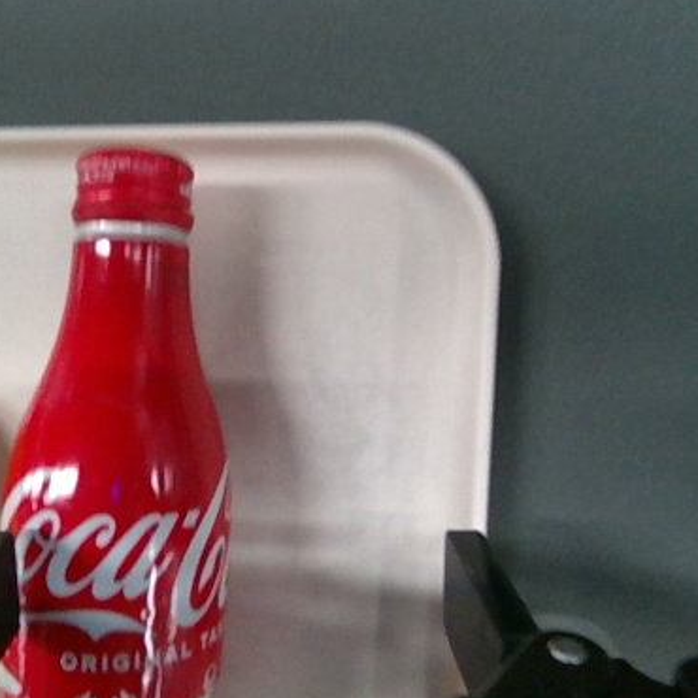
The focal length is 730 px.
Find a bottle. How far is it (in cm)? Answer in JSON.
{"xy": [116, 512], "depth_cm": 14.5}
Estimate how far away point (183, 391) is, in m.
0.160
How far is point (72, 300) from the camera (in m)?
0.165
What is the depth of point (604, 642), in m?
0.176
